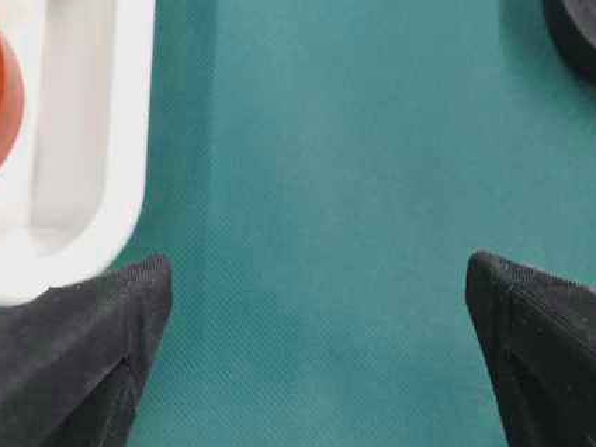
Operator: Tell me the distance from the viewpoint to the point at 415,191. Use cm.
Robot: 27.1 centimetres
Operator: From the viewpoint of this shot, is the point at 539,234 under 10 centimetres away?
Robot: no
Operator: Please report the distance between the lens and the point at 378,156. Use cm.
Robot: 27.3 centimetres
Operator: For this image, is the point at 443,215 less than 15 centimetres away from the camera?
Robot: no
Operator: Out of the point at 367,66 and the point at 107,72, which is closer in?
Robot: the point at 107,72
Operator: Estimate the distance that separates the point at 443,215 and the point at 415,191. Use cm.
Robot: 1.1 centimetres
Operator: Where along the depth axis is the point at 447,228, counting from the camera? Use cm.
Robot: 26.9 centimetres
